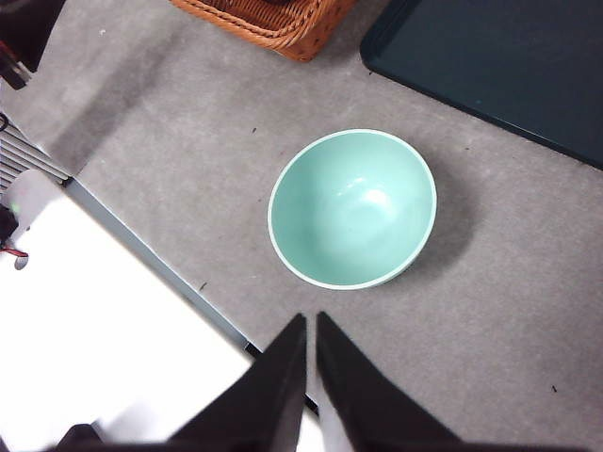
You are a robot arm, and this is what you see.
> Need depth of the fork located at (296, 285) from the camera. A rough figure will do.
no fork in this image
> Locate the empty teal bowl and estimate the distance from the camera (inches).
(352, 208), 14 inches
